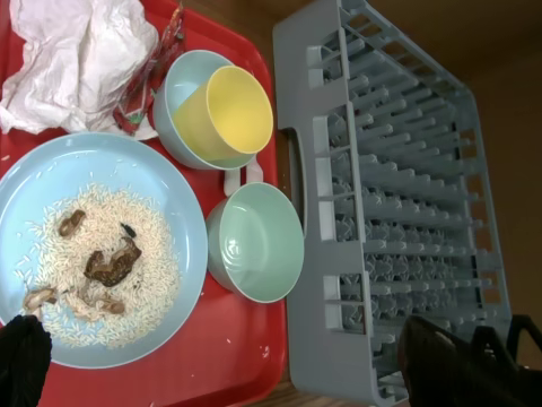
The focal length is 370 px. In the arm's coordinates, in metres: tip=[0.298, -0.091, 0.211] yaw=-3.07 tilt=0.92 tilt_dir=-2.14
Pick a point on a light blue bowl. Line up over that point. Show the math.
Light blue bowl: at (79, 154)
Going straight down, the gripper lands at: (34, 305)
Offset right in the image ≈ 0.019 m
Offset up in the image ≈ 0.120 m
Image right, in the arm's axes = (cos(yaw), sin(yaw)) = (cos(-3.07), sin(-3.07)) = (-0.997, -0.072)
Image up, in the arm's axes = (-sin(yaw), cos(yaw)) = (0.072, -0.997)
Move = offset right × image right + offset up × image up = 0.019 × (-0.997, -0.072) + 0.120 × (0.072, -0.997) = (-0.010, -0.121) m
New position = tip + move = (0.298, -0.091) + (-0.010, -0.121) = (0.288, -0.212) m
Length of the move = √((-0.010)² + (-0.121)²) = 0.121 m
Lined up before the move (within 0.02 m)? 0.121 ≥ 0.02, so no
